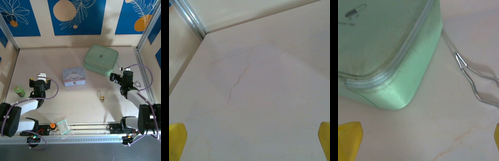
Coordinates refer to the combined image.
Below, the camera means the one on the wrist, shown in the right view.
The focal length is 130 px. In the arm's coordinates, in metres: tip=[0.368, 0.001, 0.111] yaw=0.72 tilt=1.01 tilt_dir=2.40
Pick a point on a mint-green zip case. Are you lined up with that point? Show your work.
Mint-green zip case: pixel (376, 44)
Going straight down, the gripper lands at: (440, 144)
Offset right in the image ≈ -0.065 m
Offset up in the image ≈ 0.102 m
Image right, in the arm's axes = (cos(yaw), sin(yaw)) = (cos(0.72), sin(0.72)) = (0.752, 0.659)
Image up, in the arm's axes = (-sin(yaw), cos(yaw)) = (-0.659, 0.752)
Move = offset right × image right + offset up × image up = -0.065 × (0.752, 0.659) + 0.102 × (-0.659, 0.752) = (-0.116, 0.034) m
Target = tip + move = (0.368, 0.001) + (-0.116, 0.034) = (0.252, 0.035) m
Distance to move = √((-0.116)² + 0.034²) = 0.121 m
Lined up (within 0.02 m)? 0.121 ≥ 0.02, so no
